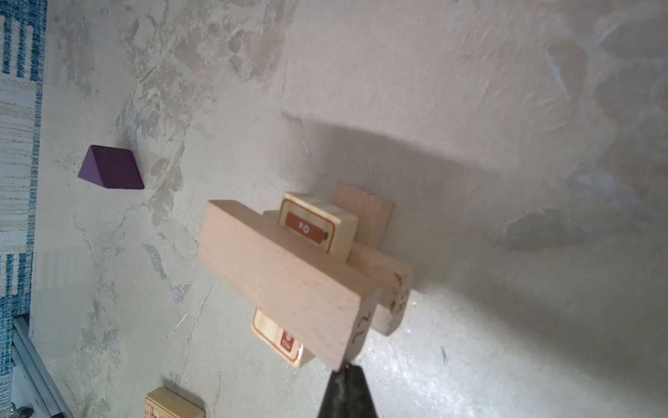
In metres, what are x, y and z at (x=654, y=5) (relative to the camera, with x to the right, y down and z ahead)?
(0.100, -0.059, 0.089)

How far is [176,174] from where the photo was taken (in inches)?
9.39

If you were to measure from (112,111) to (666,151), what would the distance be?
0.39m

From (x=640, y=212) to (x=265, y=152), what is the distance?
17.2 centimetres

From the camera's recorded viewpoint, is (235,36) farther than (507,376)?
Yes

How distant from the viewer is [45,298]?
42.4cm

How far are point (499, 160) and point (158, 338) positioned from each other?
28.7 cm

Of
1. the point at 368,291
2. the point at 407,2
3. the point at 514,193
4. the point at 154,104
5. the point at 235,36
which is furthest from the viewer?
the point at 154,104

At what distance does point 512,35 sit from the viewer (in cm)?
11.1

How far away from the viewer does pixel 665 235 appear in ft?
0.29

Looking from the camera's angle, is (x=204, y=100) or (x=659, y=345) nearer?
(x=659, y=345)

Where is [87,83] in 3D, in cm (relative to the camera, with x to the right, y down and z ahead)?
(-26.0, -12.4, 32.9)

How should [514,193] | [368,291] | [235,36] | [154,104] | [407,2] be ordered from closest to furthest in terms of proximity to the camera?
1. [368,291]
2. [514,193]
3. [407,2]
4. [235,36]
5. [154,104]

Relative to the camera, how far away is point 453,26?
123 mm

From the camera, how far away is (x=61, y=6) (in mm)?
367

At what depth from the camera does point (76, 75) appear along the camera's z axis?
0.35m

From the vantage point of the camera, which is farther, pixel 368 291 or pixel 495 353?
pixel 495 353

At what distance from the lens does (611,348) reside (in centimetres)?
9.5

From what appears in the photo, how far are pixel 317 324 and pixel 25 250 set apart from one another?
648mm

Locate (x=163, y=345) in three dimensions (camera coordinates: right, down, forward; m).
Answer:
(-0.144, 0.108, 0.254)

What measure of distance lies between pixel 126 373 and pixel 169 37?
289 mm

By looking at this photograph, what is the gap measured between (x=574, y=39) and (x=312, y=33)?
0.12 meters

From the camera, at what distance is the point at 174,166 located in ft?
0.79
